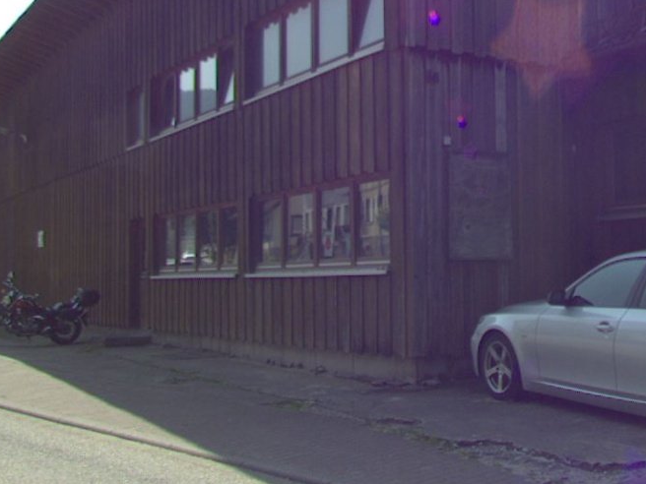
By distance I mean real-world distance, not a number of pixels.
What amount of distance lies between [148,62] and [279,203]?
5957 millimetres

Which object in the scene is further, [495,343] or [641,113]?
[641,113]

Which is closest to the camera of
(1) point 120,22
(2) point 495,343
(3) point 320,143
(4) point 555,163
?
(2) point 495,343

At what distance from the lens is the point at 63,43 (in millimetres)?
24073

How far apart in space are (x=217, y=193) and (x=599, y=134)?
20.7 feet

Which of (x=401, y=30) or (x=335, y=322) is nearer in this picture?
(x=401, y=30)

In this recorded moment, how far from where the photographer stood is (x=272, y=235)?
14.4m

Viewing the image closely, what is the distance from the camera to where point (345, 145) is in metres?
11.6

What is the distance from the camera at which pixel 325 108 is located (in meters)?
12.1

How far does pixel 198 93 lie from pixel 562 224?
373 inches

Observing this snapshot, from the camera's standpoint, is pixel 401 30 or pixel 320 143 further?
pixel 320 143

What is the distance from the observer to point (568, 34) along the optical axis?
1128 cm

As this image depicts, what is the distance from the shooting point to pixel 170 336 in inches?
690

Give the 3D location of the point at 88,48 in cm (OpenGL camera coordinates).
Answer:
(-498, 409, -2230)

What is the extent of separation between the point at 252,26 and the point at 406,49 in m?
4.57

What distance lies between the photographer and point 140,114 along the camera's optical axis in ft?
64.4

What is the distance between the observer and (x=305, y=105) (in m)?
12.6

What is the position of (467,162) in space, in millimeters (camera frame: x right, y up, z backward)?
(1582, 840, -10595)

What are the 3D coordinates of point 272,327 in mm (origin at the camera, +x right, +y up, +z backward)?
(-634, -1115, -13501)

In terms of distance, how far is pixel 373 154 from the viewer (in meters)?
11.0

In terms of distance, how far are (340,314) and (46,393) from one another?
3.32 meters

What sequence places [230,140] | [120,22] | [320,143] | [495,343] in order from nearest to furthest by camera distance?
[495,343]
[320,143]
[230,140]
[120,22]

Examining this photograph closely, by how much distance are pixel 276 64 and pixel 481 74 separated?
4268mm
